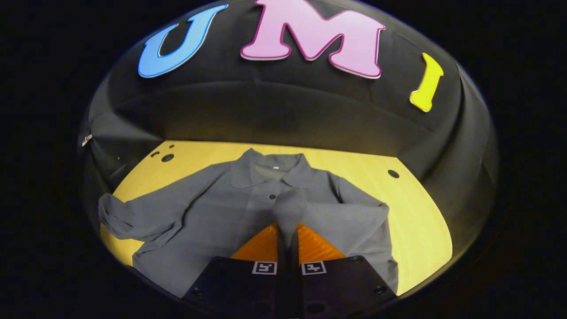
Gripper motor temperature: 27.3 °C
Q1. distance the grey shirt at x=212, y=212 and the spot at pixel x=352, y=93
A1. 19.2 in

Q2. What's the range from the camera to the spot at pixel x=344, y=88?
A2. 12.3 in

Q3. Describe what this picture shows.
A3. A fisheye view shows a gripper holding part of a grey collared shirt on a light wooden table, with colourful letters on a black backdrop behind it.

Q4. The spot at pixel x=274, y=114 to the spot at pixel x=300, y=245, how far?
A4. 15.2 in

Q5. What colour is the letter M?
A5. Pink

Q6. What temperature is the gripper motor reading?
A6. The gripper motor temperature is 27.3 °C.

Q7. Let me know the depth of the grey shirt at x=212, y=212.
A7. 10.0 in

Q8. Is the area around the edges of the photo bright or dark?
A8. Very dark, almost black

